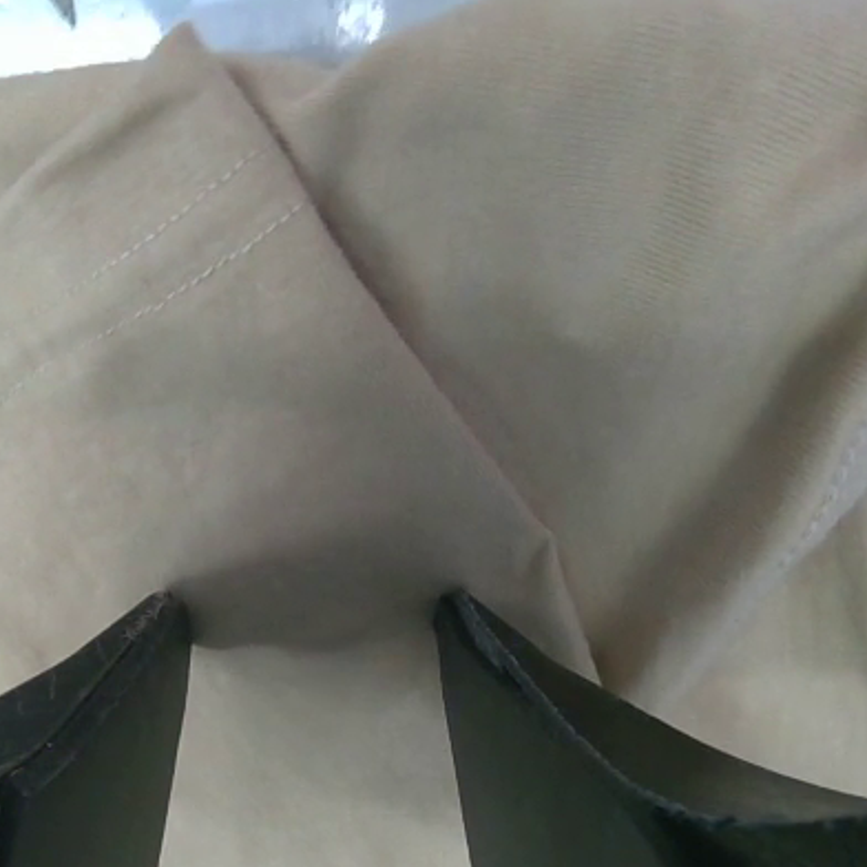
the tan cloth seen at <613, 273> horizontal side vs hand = right
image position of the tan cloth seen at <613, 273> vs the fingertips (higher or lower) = higher
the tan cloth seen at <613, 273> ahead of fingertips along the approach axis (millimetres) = 20
